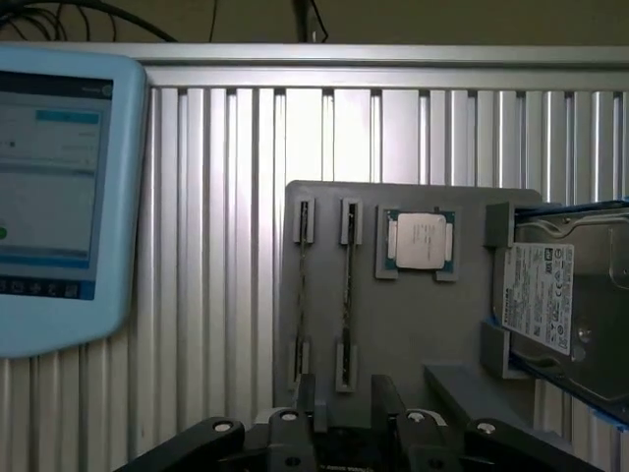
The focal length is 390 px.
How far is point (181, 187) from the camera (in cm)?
32.2
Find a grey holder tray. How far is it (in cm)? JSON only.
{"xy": [413, 325], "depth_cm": 30.9}
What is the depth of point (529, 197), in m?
0.31
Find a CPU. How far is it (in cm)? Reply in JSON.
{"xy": [422, 241], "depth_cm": 29.6}
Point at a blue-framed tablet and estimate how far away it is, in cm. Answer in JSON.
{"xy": [49, 197], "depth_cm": 28.6}
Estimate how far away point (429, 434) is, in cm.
9.1
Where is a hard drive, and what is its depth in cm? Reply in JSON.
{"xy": [560, 296], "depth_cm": 22.0}
